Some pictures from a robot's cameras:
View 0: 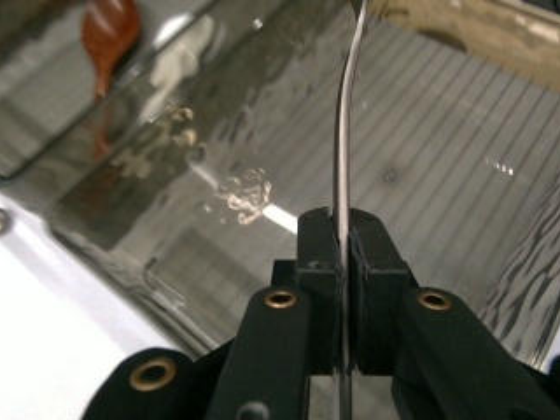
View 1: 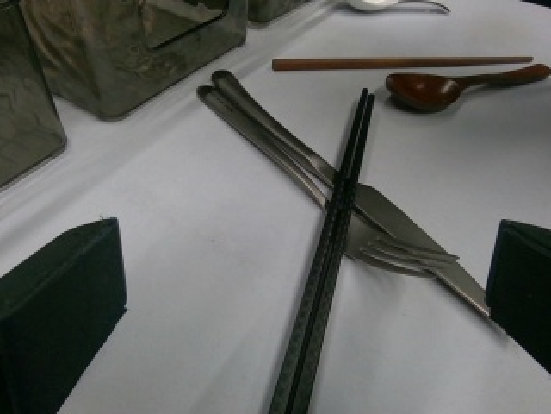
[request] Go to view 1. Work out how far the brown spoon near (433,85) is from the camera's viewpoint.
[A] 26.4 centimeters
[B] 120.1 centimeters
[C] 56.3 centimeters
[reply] A
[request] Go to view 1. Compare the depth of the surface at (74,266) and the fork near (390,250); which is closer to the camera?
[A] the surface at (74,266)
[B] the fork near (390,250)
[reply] A
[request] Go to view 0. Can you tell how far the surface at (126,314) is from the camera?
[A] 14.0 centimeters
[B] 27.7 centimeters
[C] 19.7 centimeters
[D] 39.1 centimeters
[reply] C
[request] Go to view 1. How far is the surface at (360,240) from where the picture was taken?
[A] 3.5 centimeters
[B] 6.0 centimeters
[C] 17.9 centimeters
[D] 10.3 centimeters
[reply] C
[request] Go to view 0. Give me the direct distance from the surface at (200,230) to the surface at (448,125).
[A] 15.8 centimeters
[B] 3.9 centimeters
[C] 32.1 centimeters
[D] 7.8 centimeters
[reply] A
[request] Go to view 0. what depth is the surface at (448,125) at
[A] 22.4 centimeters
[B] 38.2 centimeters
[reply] A
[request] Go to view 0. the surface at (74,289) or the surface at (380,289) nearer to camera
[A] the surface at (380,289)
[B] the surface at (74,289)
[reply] A
